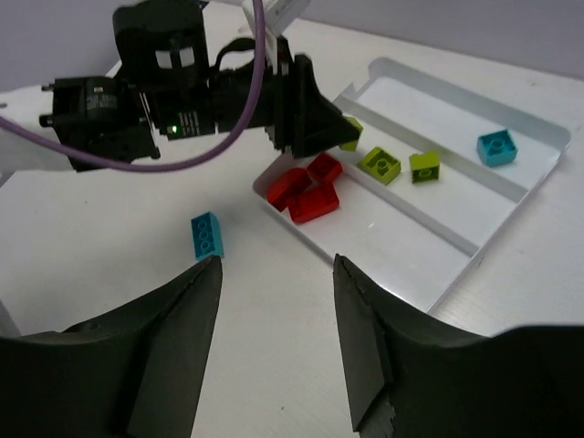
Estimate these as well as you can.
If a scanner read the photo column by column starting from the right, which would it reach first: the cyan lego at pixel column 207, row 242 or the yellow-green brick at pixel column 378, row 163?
the yellow-green brick
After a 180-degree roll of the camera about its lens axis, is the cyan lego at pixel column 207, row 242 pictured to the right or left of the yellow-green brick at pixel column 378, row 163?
right
